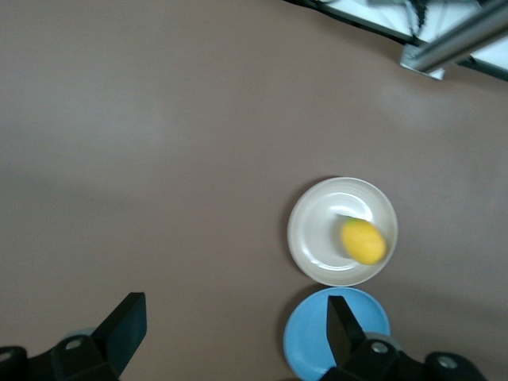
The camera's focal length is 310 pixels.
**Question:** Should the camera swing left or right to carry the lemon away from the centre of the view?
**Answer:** left

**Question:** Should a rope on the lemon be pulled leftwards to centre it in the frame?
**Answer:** yes

